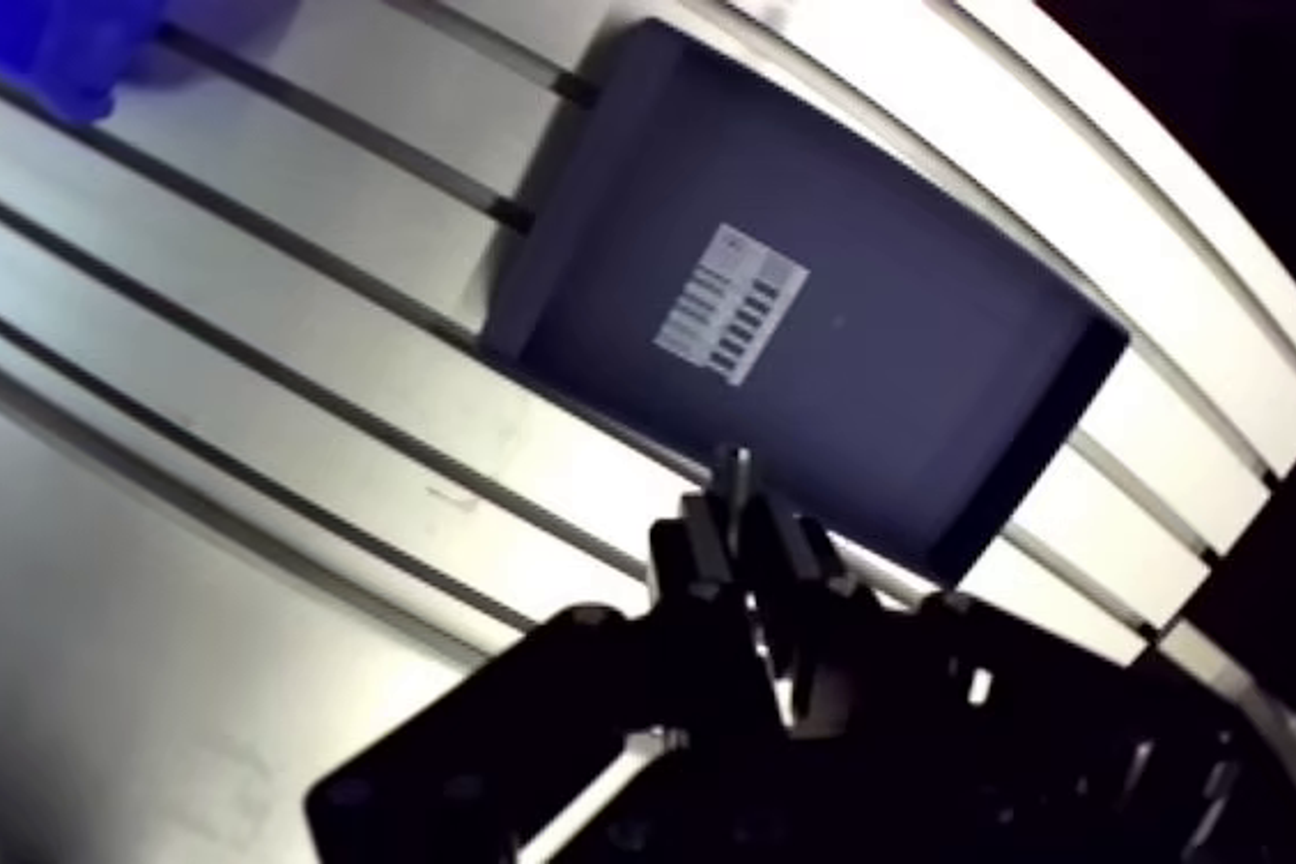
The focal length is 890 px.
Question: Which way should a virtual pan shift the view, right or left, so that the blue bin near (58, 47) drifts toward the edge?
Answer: right

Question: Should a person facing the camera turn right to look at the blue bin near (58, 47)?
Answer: yes

